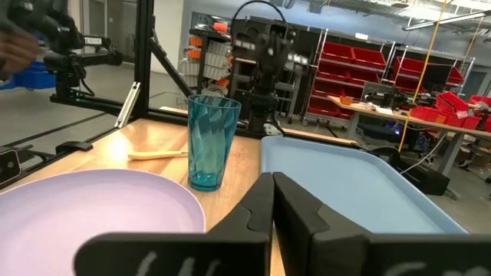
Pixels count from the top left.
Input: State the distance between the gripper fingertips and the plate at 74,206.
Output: ~333 mm
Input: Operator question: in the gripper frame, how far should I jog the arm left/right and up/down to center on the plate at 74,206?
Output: left: 239 mm, down: 143 mm
